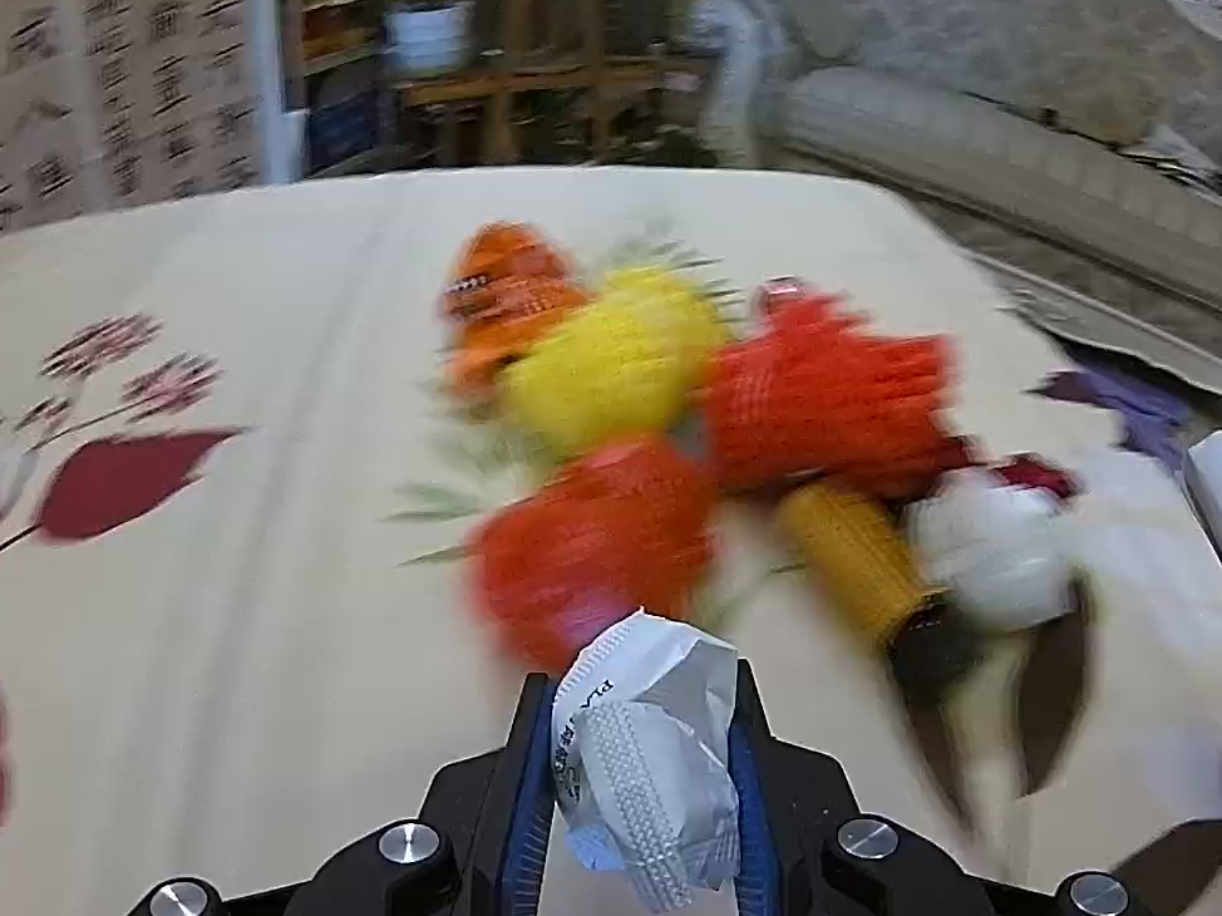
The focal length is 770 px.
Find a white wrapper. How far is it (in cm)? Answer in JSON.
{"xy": [649, 702], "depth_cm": 10.0}
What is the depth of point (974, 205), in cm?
149.1
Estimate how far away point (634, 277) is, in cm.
23.9
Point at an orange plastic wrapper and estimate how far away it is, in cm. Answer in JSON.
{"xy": [607, 542], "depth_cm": 16.3}
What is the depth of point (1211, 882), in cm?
14.3
